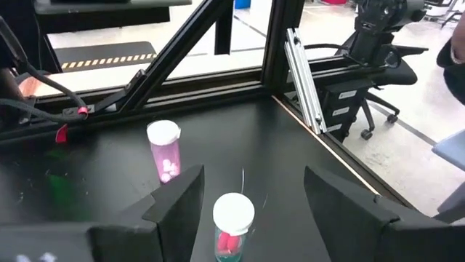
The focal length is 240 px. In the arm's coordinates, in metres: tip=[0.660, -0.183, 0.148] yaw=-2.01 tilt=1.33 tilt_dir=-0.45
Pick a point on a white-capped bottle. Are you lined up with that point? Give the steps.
White-capped bottle: at (232, 232)
Going straight down, the gripper lands at: (247, 239)
Offset right in the picture ≈ -0.009 m
Offset up in the picture ≈ 0.003 m
Picture right, in the arm's axes = (cos(yaw), sin(yaw)) = (cos(-2.01), sin(-2.01)) = (-0.425, -0.905)
Picture up, in the arm's axes = (-sin(yaw), cos(yaw)) = (0.905, -0.425)
Move = offset right × picture right + offset up × picture up = -0.009 × (-0.425, -0.905) + 0.003 × (0.905, -0.425) = (0.007, 0.007) m
Goal = tip + move = (0.660, -0.183) + (0.007, 0.007) = (0.667, -0.176) m
Distance to move = √(0.007² + 0.007²) = 0.010 m
Lined up (within 0.02 m)? 0.010 < 0.02, so yes
